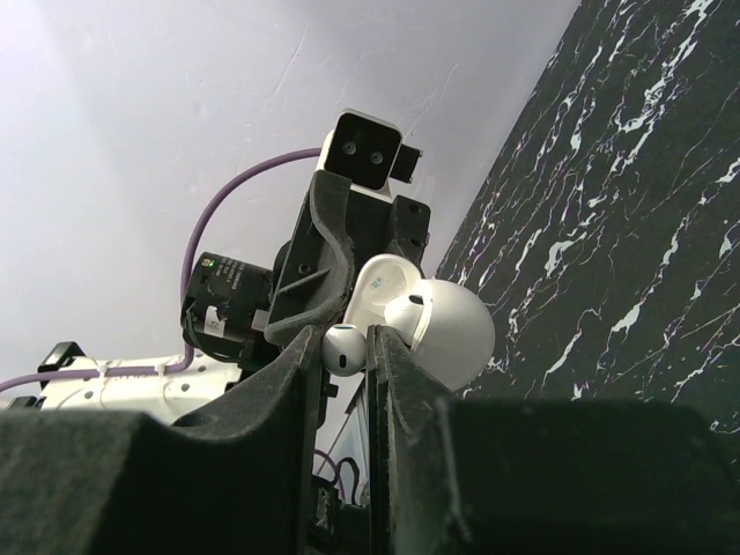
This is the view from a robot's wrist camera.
distance camera the point at (44, 157) -> 25.2 in
Which of the point at (386, 72) and the point at (639, 253) is at the greater distance from the camera? -> the point at (386, 72)
Find the real distance, not the image one, between the point at (386, 72) and the point at (44, 157). -> 19.8 in
what's the real distance the point at (639, 253) to the point at (532, 63) -> 16.3 in
how far away is the point at (445, 30) from the point at (360, 513) -> 25.4 in
